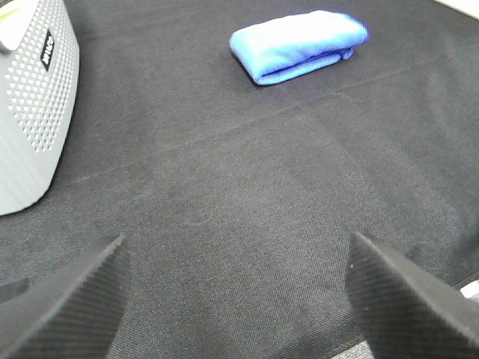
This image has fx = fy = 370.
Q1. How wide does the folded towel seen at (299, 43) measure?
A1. 3.6 in wide.

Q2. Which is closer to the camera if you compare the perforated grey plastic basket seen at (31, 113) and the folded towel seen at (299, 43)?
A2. That's the perforated grey plastic basket.

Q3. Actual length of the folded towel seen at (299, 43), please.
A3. 7.4 in, roughly.

